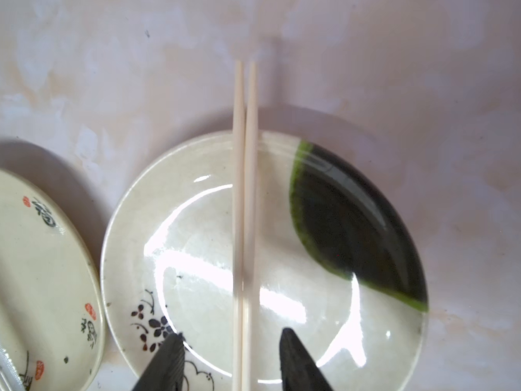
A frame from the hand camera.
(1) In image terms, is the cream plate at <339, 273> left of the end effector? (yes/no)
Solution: No.
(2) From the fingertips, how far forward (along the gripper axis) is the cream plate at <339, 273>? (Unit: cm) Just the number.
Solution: 3.2
